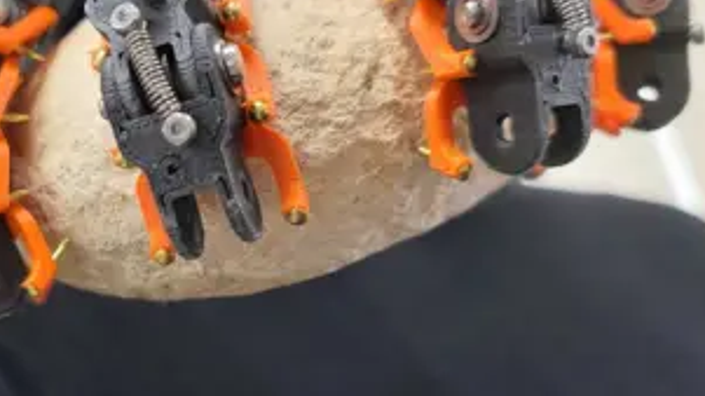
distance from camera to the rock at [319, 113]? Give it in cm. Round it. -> 46 cm.
